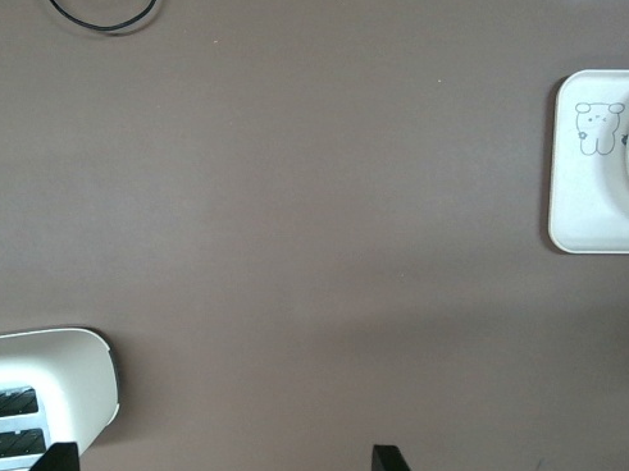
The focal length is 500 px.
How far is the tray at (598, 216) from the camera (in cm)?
61.3
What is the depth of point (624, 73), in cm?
60.1
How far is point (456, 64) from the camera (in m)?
0.603
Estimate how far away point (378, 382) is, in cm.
63.8
